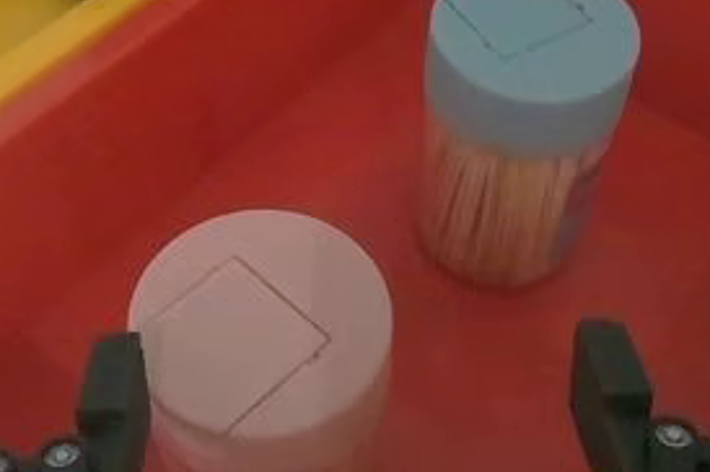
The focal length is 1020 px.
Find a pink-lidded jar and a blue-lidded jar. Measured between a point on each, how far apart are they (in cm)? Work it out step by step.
Pink-lidded jar: at (263, 315), depth ≈ 18.9 cm
Blue-lidded jar: at (532, 45), depth ≈ 23.8 cm
Difference across the image ≈ 8.1 cm
Depth difference = 23.8 - 18.9 = 4.9 cm
Total distance = sqrt(difference across the image^2 + depth difference^2) = sqrt(8.1^2 + 4.9^2) = 9.5 cm
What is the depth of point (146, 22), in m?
0.27
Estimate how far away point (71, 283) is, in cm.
28.6
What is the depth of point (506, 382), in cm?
27.2
